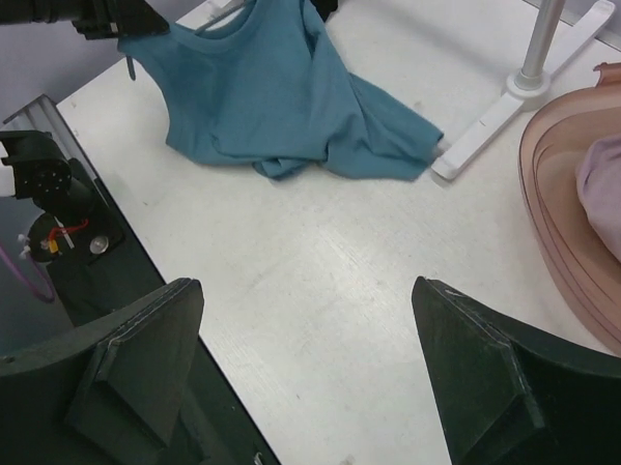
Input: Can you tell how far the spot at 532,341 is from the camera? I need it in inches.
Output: Approximately 3.3 inches
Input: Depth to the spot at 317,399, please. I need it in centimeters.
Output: Approximately 46.5 centimeters
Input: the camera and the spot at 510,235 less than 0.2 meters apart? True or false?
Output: False
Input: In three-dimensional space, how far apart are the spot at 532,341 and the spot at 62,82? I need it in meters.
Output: Approximately 0.927 meters
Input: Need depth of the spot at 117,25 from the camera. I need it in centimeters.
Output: Approximately 45.3 centimeters
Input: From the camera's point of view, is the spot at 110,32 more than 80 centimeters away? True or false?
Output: False
